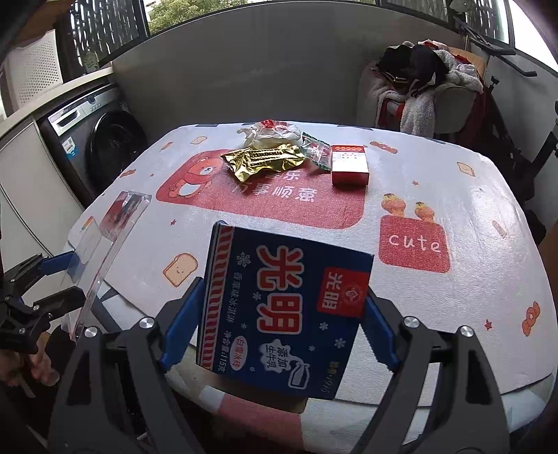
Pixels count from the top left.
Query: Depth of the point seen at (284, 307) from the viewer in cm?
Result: 9.5cm
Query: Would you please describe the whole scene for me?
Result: A pair of black robot grippers is holding a dark blue package with large pale characters over a table with a white and pink cartoon-patterned cover. Some shiny wrappers and a small red and white box lie further back on the table, and another gripper at the left holds a clear plastic item. Behind the table are a front-loading machine, a grey curved partition and a chair piled with clothes.
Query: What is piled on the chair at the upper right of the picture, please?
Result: A heap of clothes
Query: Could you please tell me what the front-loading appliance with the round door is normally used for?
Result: Washing clothes
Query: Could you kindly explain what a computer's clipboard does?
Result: It temporarily holds text or other data that you have copied or cut so that you can paste it elsewhere.
